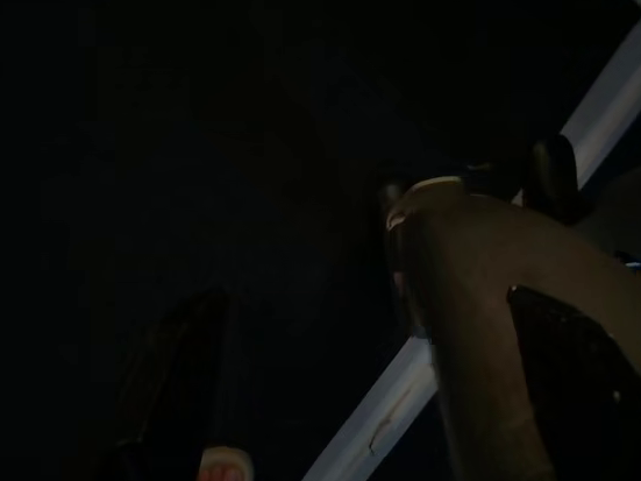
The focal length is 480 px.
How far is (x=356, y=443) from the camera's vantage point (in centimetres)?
53.1

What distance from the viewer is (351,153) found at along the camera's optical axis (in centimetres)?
47.8

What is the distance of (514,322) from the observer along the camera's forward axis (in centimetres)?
10.4

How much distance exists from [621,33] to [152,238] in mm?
538

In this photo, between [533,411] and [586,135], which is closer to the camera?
[533,411]

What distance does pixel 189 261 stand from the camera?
480 mm

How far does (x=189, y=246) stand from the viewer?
1.566ft

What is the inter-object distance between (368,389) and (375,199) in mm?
211

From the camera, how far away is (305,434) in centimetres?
52.1

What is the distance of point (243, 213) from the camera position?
0.478m

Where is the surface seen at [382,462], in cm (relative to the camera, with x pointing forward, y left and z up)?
(53.9, -7.1, -25.8)

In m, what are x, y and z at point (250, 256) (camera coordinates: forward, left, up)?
(0.484, 0.071, -0.017)

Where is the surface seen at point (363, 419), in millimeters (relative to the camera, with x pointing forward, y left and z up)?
(528, -49, -203)

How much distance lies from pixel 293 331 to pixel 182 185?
0.186 meters

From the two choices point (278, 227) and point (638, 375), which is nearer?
point (638, 375)

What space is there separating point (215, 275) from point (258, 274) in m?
0.043

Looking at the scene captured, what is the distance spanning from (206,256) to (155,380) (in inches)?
16.35

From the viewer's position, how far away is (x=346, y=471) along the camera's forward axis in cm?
53.2

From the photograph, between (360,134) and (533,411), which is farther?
(360,134)

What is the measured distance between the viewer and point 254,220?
1.574 feet

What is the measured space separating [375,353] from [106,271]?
0.949ft
